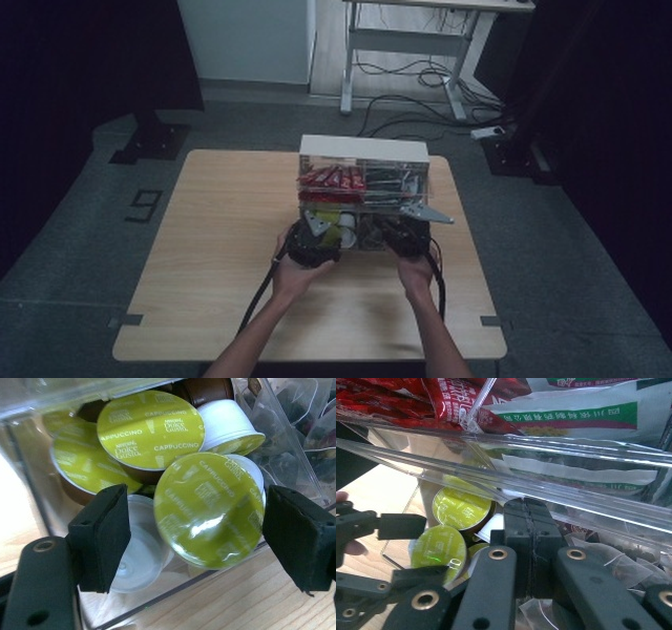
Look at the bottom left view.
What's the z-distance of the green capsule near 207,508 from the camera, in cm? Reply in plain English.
The camera is separated from the green capsule near 207,508 by 9.9 centimeters.

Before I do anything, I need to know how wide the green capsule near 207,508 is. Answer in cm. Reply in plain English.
The span of the green capsule near 207,508 from edge to edge is 4.6 centimeters.

